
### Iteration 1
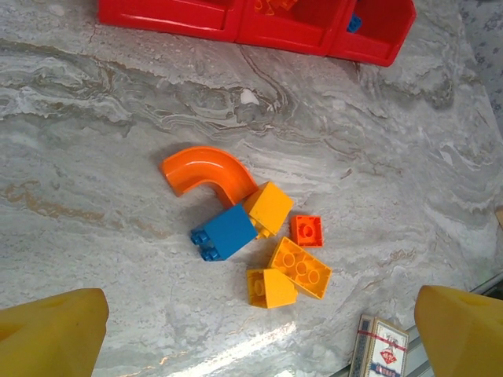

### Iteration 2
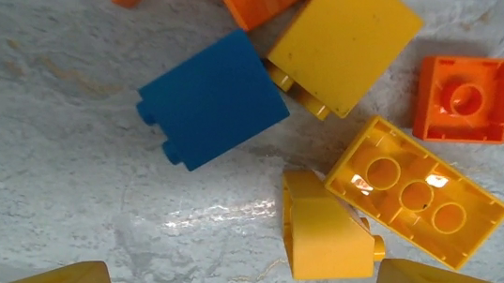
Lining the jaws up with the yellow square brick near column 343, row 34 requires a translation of 1 inch right and 2 inches up.
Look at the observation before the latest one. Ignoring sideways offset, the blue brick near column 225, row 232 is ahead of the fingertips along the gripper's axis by 5 inches.
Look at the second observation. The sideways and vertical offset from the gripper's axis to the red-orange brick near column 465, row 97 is 3 inches right and 1 inch up.
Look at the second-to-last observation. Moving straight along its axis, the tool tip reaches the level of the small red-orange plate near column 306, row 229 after 8 inches.
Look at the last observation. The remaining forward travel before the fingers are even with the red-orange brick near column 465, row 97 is 3 inches.
